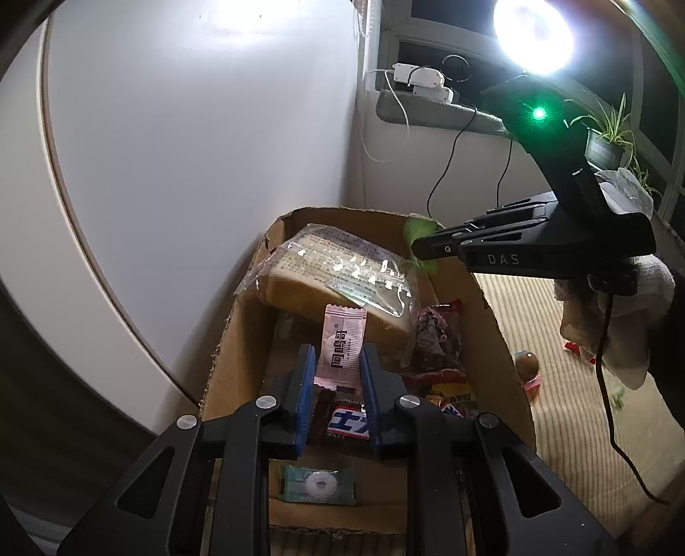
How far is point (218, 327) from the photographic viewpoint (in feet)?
0.646

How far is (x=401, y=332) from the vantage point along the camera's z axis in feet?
0.558

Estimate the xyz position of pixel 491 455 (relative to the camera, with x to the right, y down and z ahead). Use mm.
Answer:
(42, 46, 51)

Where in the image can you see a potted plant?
[607,137]

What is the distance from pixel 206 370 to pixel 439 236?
0.694 feet

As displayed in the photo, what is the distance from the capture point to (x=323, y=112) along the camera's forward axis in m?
0.333

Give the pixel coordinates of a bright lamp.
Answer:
[533,34]

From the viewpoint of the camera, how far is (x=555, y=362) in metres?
0.200

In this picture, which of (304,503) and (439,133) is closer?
(304,503)

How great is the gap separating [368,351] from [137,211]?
0.428ft

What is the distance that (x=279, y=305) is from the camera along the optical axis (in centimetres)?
17.6

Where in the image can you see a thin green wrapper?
(417, 233)

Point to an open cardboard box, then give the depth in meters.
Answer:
(488, 356), 0.156 meters

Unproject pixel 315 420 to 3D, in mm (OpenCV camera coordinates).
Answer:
(-14, 84, 146)

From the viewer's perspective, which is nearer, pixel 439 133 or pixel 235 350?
pixel 235 350

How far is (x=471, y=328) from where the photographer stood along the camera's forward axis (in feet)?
0.600

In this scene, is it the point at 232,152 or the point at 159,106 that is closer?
the point at 159,106

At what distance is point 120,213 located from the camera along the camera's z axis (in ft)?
0.284

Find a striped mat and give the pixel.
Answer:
(577, 406)

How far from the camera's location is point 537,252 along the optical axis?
9.4 cm

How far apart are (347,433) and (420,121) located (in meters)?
0.608

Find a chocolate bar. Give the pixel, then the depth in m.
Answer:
(349, 423), 0.141 m

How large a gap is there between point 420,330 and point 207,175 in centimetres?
18.3
